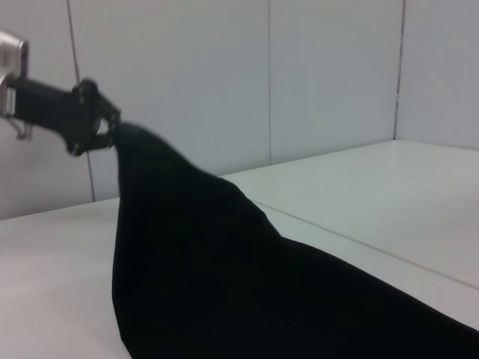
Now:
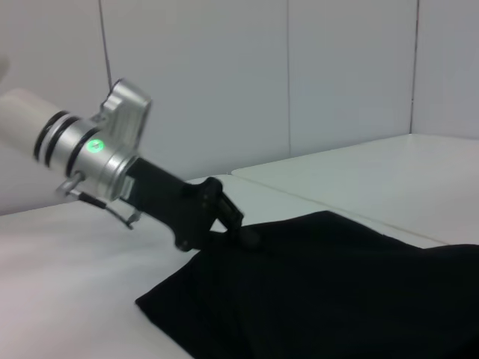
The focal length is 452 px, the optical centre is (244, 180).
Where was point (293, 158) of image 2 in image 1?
[273, 164]
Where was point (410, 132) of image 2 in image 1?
[394, 138]
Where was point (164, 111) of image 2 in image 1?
[137, 116]
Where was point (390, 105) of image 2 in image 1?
[374, 110]
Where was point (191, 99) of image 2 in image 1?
[167, 105]
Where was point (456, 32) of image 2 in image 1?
[442, 37]
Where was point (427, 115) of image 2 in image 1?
[412, 121]
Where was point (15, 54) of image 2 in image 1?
out of view
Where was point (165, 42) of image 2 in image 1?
[139, 45]
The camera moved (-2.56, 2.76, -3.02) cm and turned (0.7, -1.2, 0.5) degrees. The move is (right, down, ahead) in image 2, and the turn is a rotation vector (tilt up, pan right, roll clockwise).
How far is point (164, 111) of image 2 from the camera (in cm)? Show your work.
Match in image 1: (137, 116)
Lens distortion: small
Without the rotation = (137, 116) rotated by (-0.7, 1.2, -0.5) degrees = (147, 123)
Shift in x = 147 - 164 = -17 px
Pixels from centre = 147 - 244 = -97 px
Depth = (focal length * move right - pixels from centre * move ahead) / shift = (452 * (-2.56) - (-97) * (-3.02)) / (-17) = (-1157.12 - 292.94) / (-17) = -1450.06 / (-17) = 85.3 cm
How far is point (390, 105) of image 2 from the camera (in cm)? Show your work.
Match in image 1: (374, 110)
Lens distortion: small
Without the rotation = (374, 110) rotated by (-0.7, 1.2, -0.5) degrees = (383, 114)
Shift in y = 114 - 105 = 9 px, too small to triangulate
Depth ≈ 117.5 cm
